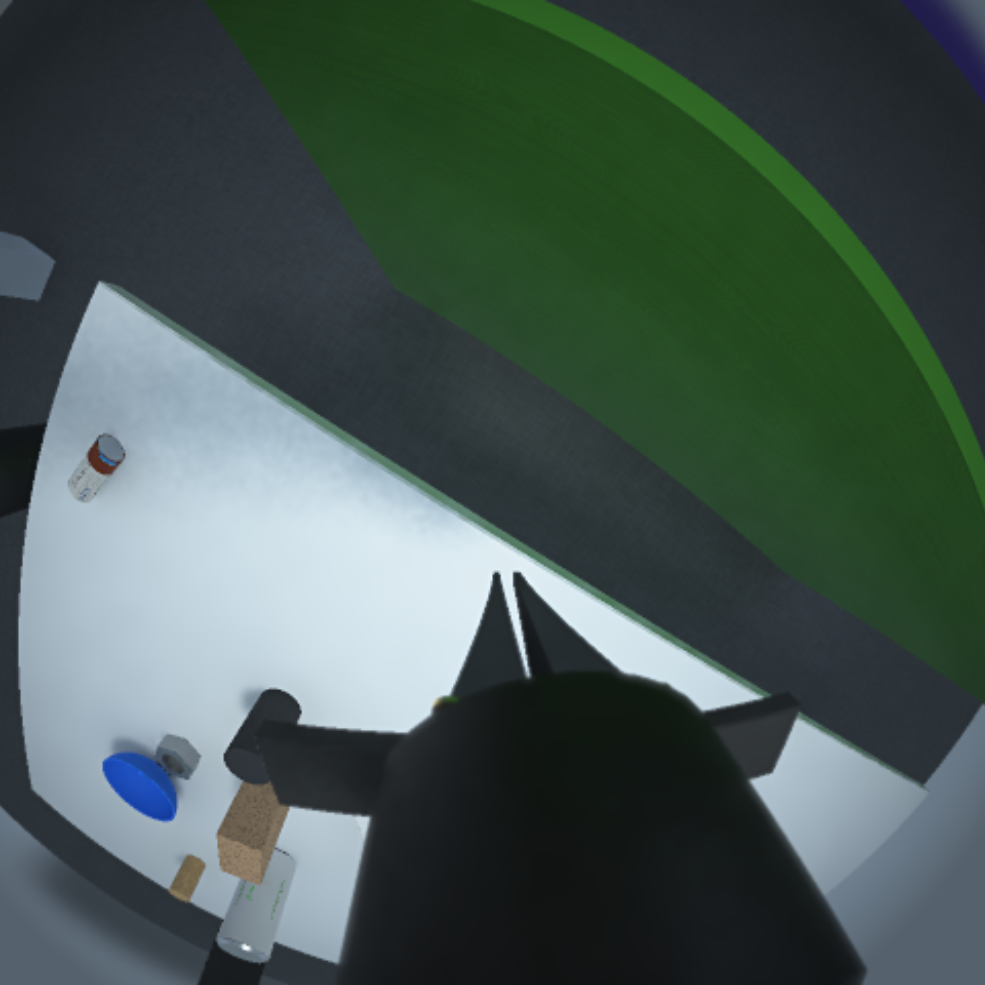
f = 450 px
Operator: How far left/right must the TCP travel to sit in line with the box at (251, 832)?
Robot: left by 170 mm
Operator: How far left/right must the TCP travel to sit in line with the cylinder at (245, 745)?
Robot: left by 158 mm
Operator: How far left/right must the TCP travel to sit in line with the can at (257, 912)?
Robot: left by 213 mm
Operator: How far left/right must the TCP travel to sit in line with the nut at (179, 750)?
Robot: left by 272 mm
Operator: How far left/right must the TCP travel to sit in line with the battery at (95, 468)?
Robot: left by 275 mm
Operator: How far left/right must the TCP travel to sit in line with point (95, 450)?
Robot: left by 271 mm
